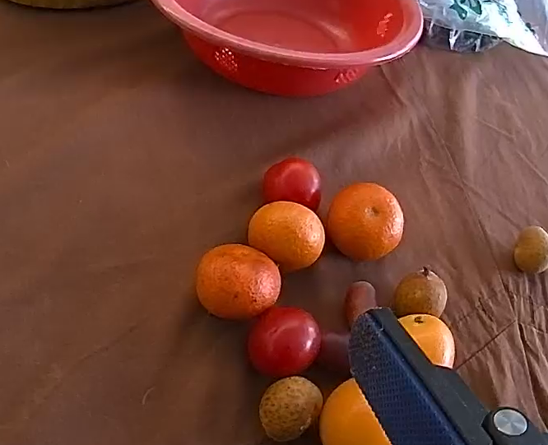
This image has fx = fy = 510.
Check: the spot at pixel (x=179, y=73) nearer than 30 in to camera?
Yes.
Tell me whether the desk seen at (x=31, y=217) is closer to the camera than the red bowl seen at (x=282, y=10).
Yes.
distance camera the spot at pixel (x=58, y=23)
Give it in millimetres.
Around 345 mm.
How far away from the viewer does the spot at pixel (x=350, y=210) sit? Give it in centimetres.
Around 24.8 cm.
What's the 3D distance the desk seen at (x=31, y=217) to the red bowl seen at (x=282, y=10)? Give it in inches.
Around 10.6 in.
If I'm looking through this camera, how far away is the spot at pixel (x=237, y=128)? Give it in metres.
Around 0.306 m.
